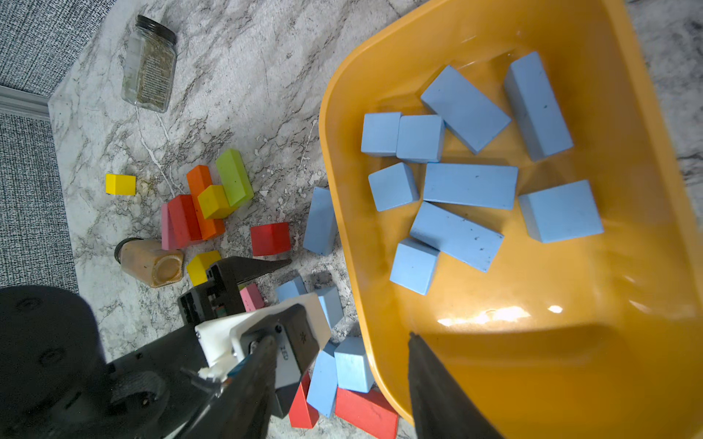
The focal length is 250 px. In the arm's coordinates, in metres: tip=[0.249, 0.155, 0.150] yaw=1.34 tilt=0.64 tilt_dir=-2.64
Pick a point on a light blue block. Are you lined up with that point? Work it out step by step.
Light blue block: at (528, 89)
Going straight down, the gripper lands at: (405, 283)
Error right in the image ≈ 0.076 m
Error up in the image ≈ 0.126 m
Image right, in the arm's axes = (cos(yaw), sin(yaw)) = (cos(1.34), sin(1.34)) = (0.229, 0.973)
Image up, in the arm's axes = (-sin(yaw), cos(yaw)) = (-0.973, 0.229)
Move = error right × image right + error up × image up = 0.076 × (0.229, 0.973) + 0.126 × (-0.973, 0.229) = (-0.105, 0.103) m
New position = tip + move = (0.249, 0.155) + (-0.105, 0.103) = (0.144, 0.258) m
Distance to move = √((-0.105)² + 0.103²) = 0.147 m
Lined up (within 0.02 m)? 0.147 ≥ 0.02, so no
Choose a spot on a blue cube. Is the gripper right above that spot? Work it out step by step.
Blue cube: at (416, 256)
Going straight down, the gripper lands at: (405, 283)
Error right in the image ≈ 0.008 m
Error up in the image ≈ 0.020 m
Image right, in the arm's axes = (cos(yaw), sin(yaw)) = (cos(1.34), sin(1.34)) = (0.229, 0.973)
Image up, in the arm's axes = (-sin(yaw), cos(yaw)) = (-0.973, 0.229)
Move = error right × image right + error up × image up = 0.008 × (0.229, 0.973) + 0.020 × (-0.973, 0.229) = (-0.018, 0.012) m
New position = tip + move = (0.249, 0.155) + (-0.018, 0.012) = (0.231, 0.167) m
Distance to move = √((-0.018)² + 0.012²) = 0.022 m
Lined up (within 0.02 m)? 0.022 ≥ 0.02, so no
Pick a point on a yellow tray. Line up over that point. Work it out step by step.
Yellow tray: at (567, 337)
Going straight down, the gripper lands at: (405, 283)
Error right in the image ≈ 0.105 m
Error up in the image ≈ -0.029 m
Image right, in the arm's axes = (cos(yaw), sin(yaw)) = (cos(1.34), sin(1.34)) = (0.229, 0.973)
Image up, in the arm's axes = (-sin(yaw), cos(yaw)) = (-0.973, 0.229)
Move = error right × image right + error up × image up = 0.105 × (0.229, 0.973) + (-0.029) × (-0.973, 0.229) = (0.052, 0.096) m
New position = tip + move = (0.249, 0.155) + (0.052, 0.096) = (0.301, 0.251) m
Distance to move = √(0.052² + 0.096²) = 0.109 m
Lined up to begin with (within 0.02 m)? 0.109 ≥ 0.02, so no
